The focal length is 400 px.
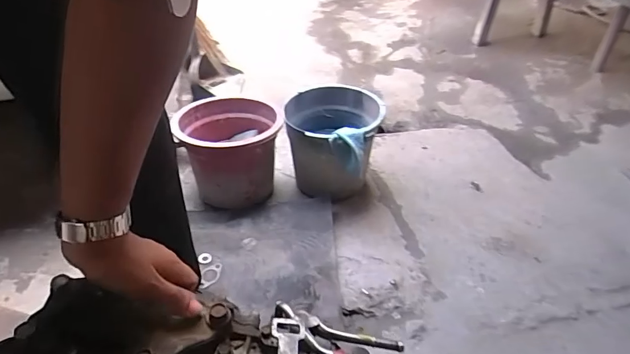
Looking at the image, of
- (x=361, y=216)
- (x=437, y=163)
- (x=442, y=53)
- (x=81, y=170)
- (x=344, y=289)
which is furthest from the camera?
(x=442, y=53)

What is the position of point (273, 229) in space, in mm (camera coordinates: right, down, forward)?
(-103, 129, 993)

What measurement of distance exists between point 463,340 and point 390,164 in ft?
1.91

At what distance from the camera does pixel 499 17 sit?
199.0cm

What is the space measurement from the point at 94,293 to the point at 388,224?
761 millimetres

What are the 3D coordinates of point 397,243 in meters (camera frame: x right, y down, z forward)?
(0.206, 0.165, 1.006)

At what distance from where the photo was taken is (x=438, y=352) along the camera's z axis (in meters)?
0.80

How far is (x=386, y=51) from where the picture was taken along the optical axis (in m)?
1.88

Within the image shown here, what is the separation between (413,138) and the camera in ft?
4.51

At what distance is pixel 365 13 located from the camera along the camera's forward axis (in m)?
2.21

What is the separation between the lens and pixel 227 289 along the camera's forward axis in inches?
34.24

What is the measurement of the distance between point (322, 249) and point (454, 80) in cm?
114.0

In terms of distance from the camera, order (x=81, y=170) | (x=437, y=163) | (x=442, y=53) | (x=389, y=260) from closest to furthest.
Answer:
(x=81, y=170), (x=389, y=260), (x=437, y=163), (x=442, y=53)

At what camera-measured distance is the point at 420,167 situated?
1.23 m

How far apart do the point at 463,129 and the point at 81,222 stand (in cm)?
129.3

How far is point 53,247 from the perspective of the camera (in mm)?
950

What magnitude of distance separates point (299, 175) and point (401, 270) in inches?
14.75

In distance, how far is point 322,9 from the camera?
2242mm

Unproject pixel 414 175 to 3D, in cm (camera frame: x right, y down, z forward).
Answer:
(29.9, -0.4, 120.9)

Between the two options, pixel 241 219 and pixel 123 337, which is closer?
pixel 123 337

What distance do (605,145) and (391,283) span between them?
798mm

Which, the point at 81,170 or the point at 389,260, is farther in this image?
the point at 389,260

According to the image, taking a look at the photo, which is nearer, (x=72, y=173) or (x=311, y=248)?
(x=72, y=173)
